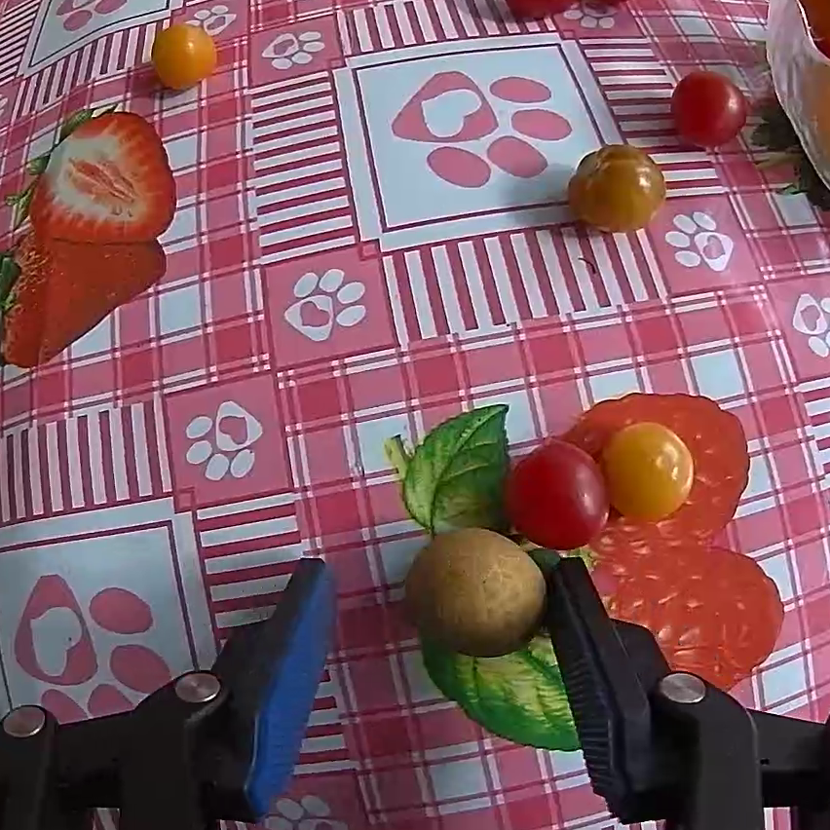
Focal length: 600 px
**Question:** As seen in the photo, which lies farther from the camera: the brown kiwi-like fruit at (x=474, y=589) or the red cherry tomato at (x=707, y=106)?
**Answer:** the red cherry tomato

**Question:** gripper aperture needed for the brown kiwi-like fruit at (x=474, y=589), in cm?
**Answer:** 2.7 centimeters

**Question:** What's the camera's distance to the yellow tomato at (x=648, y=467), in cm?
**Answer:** 11.6 centimeters

